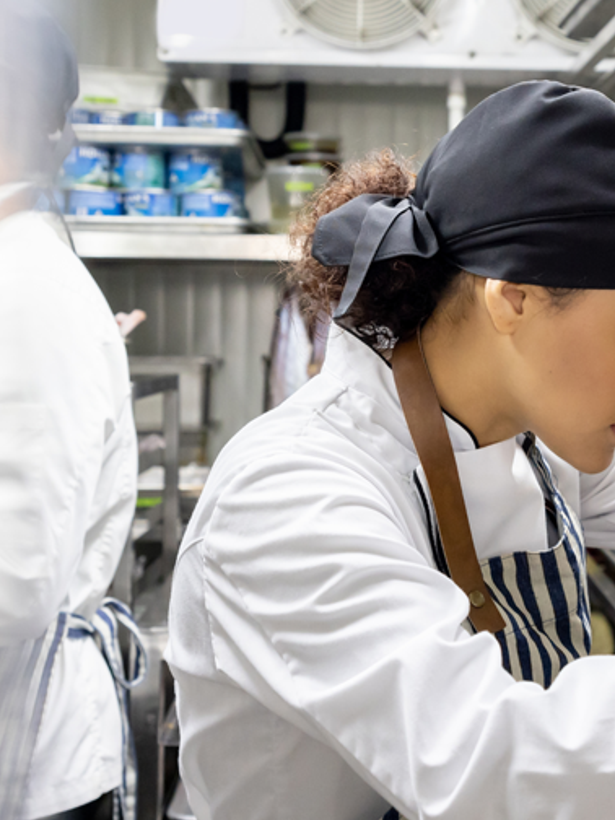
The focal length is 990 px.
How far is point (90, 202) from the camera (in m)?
2.576
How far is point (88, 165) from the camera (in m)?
2.586
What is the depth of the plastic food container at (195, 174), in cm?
265.4
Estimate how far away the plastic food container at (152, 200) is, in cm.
261.3
